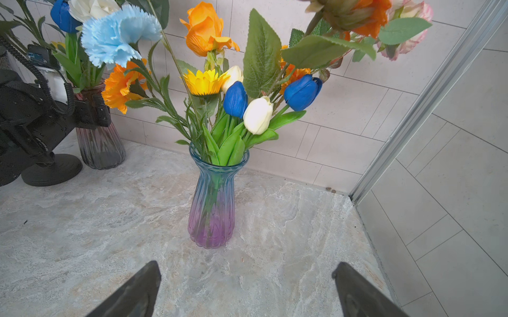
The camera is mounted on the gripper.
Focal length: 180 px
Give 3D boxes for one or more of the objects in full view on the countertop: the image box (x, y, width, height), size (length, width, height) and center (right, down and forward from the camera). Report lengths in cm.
- dark glass vase: [188, 144, 61, 105], [9.3, 3.8, 20.5], [-8.0, 9.8, 33.7] cm

